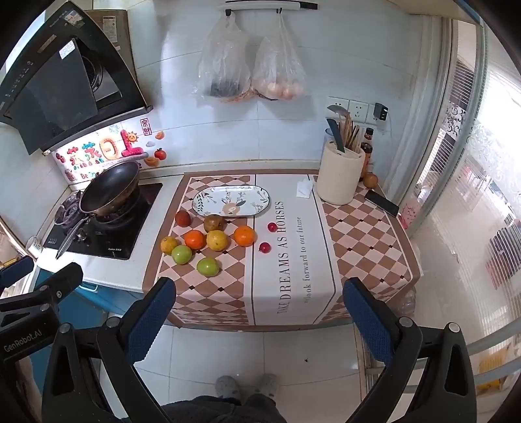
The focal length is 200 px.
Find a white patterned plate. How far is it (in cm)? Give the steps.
Position in the image: (245, 200)
Edge pixels: (192, 201), (269, 201)
Span in pixels = 269 - 192 = 77 px
Physical span ~ 28.2 cm
Distance from the camera = focal length * physical span / span in pixels = 200 * 28.2 / 77 = 73.2 cm
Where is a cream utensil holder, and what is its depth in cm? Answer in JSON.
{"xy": [341, 169], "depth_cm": 60.9}
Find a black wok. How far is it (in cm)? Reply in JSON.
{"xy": [105, 194], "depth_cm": 69.7}
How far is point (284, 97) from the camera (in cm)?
54.7
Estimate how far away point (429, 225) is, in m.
0.61
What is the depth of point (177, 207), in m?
0.73
